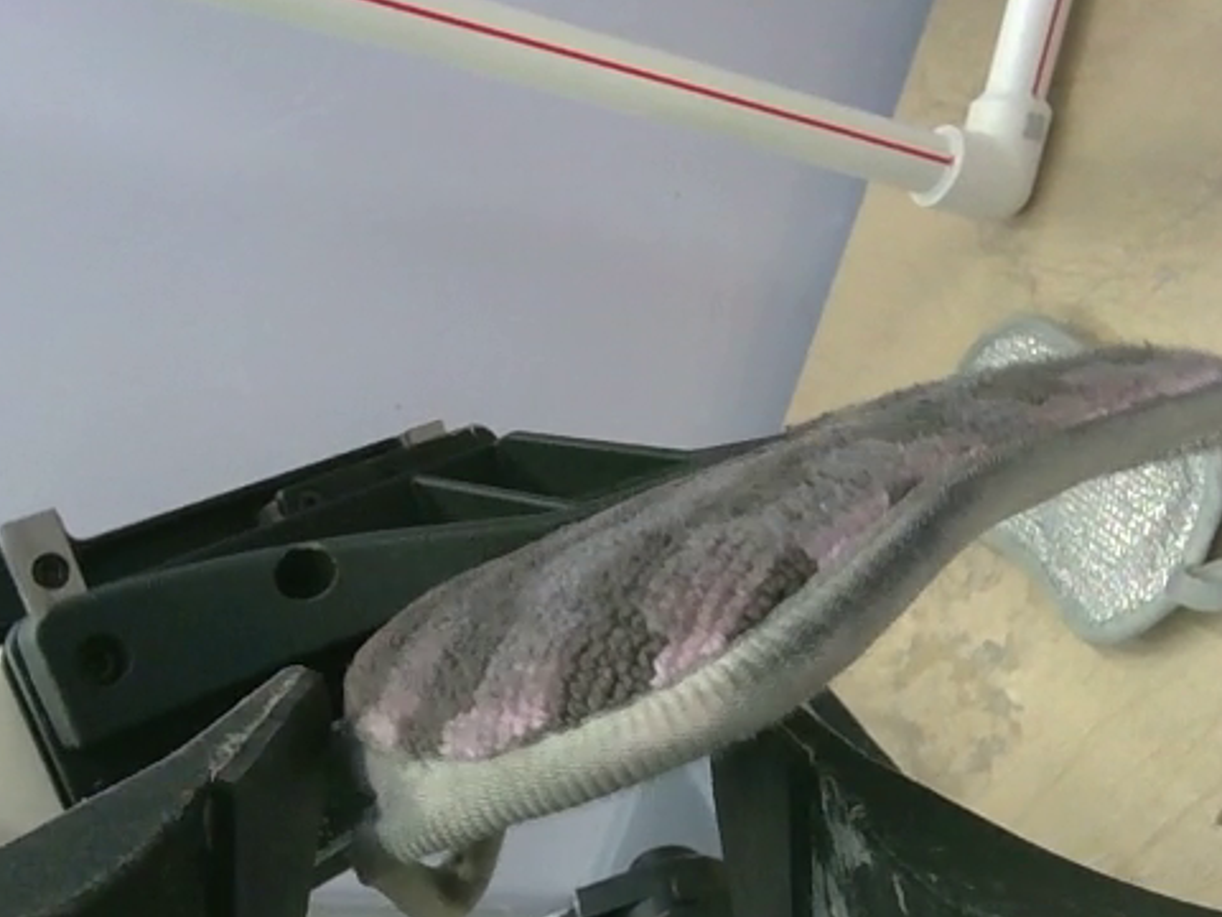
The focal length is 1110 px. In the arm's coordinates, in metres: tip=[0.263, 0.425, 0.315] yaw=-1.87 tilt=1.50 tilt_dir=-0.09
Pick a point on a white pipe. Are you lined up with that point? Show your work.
White pipe: pixel (602, 75)
Going straight down, the gripper lands: right of the picture
Error right in the picture ≈ -0.095 m
Error up in the picture ≈ 0.308 m
Picture right, in the arm's axes = (cos(yaw), sin(yaw)) = (cos(-1.87), sin(-1.87)) = (-0.295, -0.956)
Picture up, in the arm's axes = (-sin(yaw), cos(yaw)) = (0.956, -0.295)
Move = error right * picture right + error up * picture up = -0.095 * (-0.295, -0.956) + 0.308 * (0.956, -0.295) = (0.322, 0.000) m
Goal = tip + move = (0.263, 0.425) + (0.322, 0.000) = (0.585, 0.425) m
Length of the move = sqrt(0.322^2 + 0.000^2) = 0.322 m
Lined up (within 0.02 m)? 0.322 >= 0.02, so no
